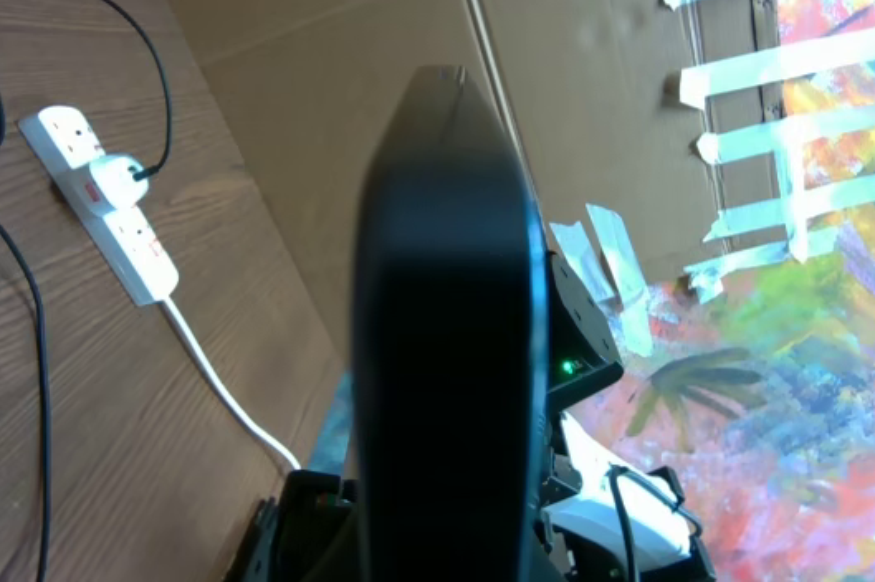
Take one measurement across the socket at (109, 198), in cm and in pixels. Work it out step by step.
Actual span ≈ 6.3 cm
Endpoints: (80, 218), (134, 182)
Span in the image = √((134 - 80)² + (218 - 182)²) = 65 px
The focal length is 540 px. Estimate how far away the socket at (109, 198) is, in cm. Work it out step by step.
Distance = focal length · actual span / span in the image = 540 · 6.3 / 65 = 52.3 cm
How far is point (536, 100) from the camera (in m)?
0.858
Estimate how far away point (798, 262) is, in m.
0.955
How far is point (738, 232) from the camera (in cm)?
93.6
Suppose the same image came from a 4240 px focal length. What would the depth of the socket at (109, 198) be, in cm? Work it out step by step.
Distance = focal length · actual span / span in the image = 4240 · 6.3 / 65 = 411.0 cm
